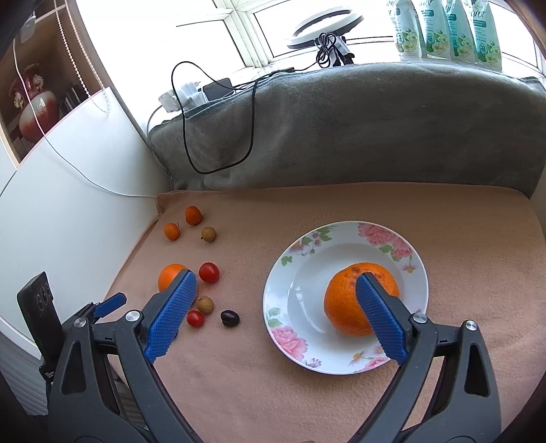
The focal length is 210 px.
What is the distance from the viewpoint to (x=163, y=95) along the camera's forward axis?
35.4 centimetres

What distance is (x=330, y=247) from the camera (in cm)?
25.6

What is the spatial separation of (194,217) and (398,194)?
0.38m

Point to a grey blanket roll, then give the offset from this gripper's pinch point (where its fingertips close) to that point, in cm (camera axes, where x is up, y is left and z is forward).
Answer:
[341,130], offset (14.7, -8.6, 11.9)

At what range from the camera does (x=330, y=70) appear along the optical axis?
0.22 metres

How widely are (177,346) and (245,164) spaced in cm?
32.3

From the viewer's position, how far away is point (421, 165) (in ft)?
0.80

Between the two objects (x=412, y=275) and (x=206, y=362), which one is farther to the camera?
(x=206, y=362)

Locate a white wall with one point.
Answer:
(68, 191)

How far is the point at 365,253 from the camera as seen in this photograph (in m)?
0.23

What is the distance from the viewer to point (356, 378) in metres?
0.15

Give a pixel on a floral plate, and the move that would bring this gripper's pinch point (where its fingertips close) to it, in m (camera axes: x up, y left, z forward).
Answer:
[345,361], offset (-0.100, -0.065, 0.023)

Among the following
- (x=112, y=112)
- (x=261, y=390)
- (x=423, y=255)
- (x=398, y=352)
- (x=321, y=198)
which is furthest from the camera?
(x=112, y=112)

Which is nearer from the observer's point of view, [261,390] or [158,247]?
[261,390]

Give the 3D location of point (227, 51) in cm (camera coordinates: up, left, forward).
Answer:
(77.7, 22.2, 76.1)

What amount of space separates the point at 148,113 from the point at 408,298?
0.66 metres

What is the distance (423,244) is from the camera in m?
0.22

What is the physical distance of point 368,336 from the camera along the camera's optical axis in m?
0.17

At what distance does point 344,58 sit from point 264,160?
204 mm

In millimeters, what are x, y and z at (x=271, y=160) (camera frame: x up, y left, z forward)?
(85, 4, 320)
